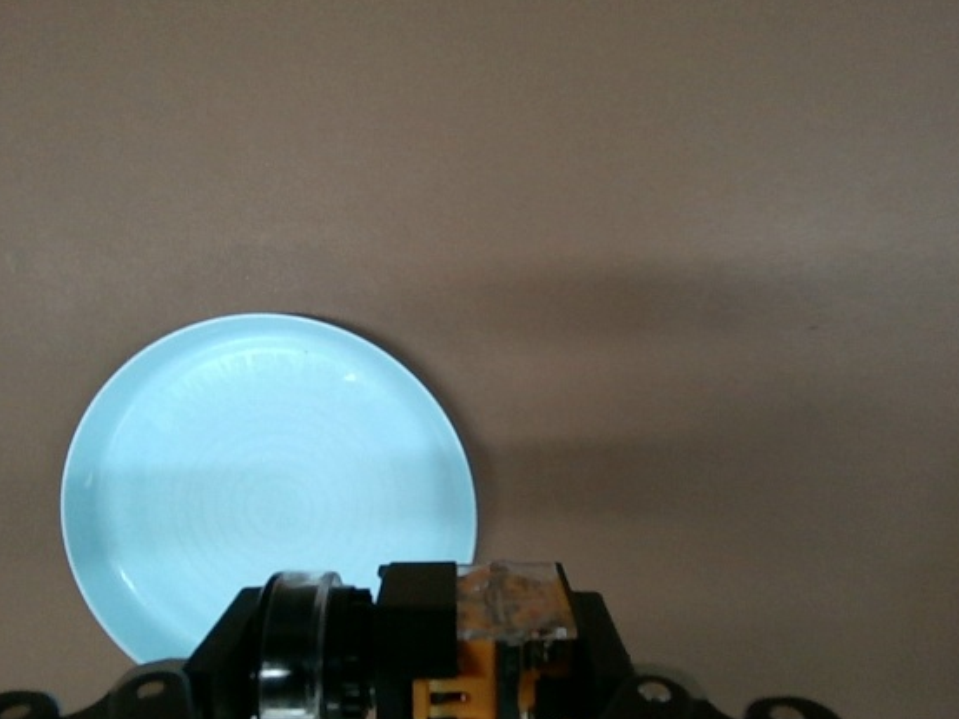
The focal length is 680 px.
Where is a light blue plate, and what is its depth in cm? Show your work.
Position in the image: (257, 447)
Opposite edges: (65, 532), (439, 406)
Apparent size = √((439 − 65)² + (532 − 406)²) = 395 px
Real size ≈ 17.5 cm
Distance from the camera = focal length × real size / apparent size = 680 × 17.5 / 395 = 30.1 cm
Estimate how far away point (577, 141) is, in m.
0.30
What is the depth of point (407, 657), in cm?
12.8
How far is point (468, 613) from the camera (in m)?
0.13
